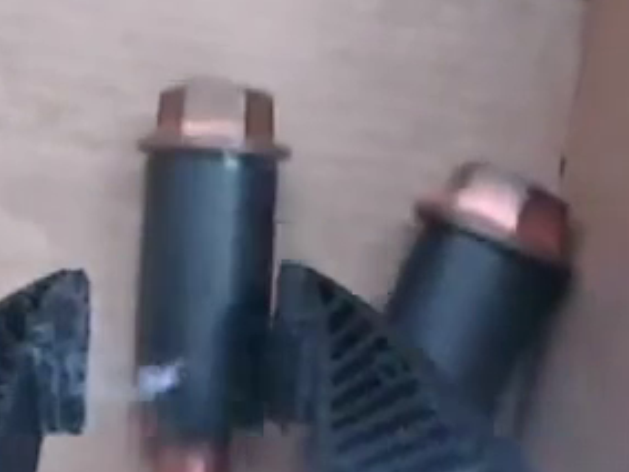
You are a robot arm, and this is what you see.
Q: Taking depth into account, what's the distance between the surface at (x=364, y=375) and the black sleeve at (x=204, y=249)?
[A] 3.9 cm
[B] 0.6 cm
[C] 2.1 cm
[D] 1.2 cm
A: A
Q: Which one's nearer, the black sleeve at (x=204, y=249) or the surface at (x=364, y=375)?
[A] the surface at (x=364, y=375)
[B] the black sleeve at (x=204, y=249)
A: A
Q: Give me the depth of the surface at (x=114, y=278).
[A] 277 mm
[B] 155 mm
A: B
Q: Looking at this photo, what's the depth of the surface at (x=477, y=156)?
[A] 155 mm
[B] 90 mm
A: A
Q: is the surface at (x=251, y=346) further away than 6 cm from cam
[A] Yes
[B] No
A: A
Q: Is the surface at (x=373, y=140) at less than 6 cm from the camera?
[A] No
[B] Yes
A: A
